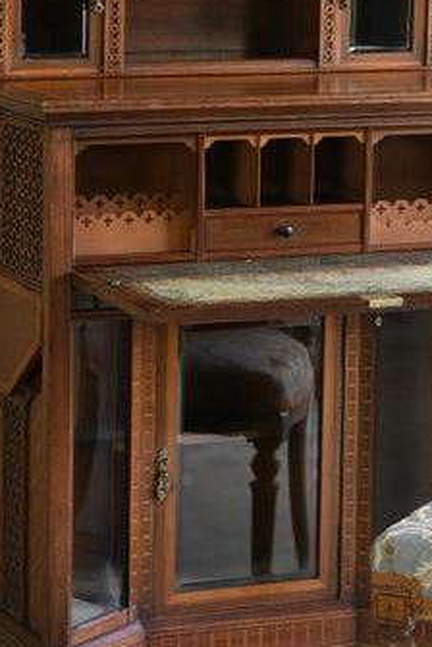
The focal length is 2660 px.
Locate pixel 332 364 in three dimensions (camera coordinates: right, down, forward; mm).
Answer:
(234, 83, 5337)

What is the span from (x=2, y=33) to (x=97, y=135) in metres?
0.36

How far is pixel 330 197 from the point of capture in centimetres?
523

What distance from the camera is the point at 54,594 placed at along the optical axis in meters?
4.93

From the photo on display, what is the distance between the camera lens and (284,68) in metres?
5.29

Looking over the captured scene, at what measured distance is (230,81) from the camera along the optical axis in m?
5.17

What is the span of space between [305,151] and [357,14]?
1.71ft

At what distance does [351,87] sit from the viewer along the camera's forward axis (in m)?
5.10

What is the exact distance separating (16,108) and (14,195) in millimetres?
213

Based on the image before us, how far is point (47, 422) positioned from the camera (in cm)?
486

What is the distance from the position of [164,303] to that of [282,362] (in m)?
0.82

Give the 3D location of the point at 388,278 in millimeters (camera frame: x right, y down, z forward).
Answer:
(315, -83, 4851)

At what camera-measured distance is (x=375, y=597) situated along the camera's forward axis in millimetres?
4428

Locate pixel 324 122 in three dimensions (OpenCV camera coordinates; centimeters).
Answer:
(20, -38, 499)

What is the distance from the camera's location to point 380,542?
4.45 m

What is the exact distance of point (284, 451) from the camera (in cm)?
532

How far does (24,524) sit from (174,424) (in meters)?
0.35

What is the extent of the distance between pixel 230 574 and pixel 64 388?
66 cm
